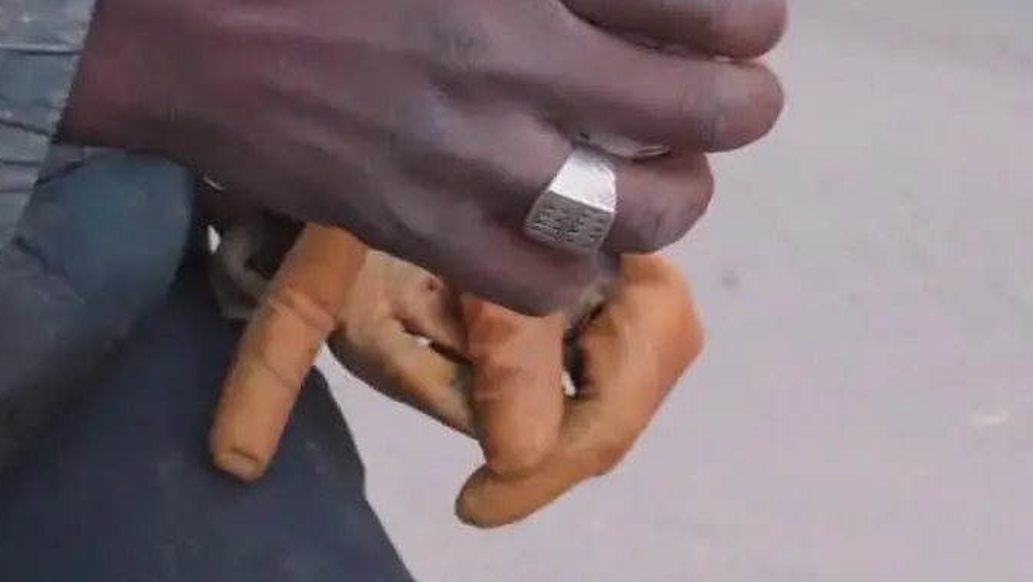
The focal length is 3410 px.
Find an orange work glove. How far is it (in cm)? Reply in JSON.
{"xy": [464, 368], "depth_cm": 100.6}
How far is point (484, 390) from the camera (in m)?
0.988
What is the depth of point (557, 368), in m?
0.995
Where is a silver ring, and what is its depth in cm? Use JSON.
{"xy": [577, 203], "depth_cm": 80.6}
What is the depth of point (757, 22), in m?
0.801
